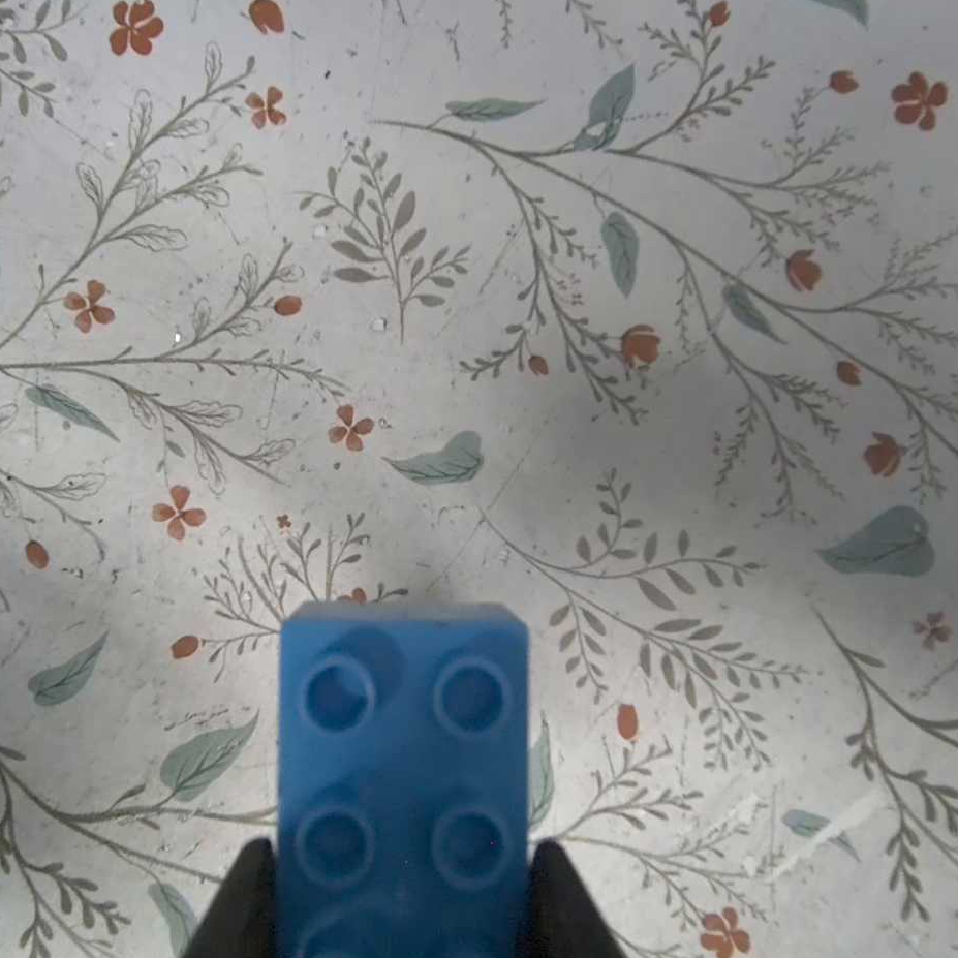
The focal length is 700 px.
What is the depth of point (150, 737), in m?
0.199
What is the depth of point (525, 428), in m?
0.205
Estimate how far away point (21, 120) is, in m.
0.206
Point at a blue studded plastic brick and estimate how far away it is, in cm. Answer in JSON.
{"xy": [403, 744], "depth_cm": 7.9}
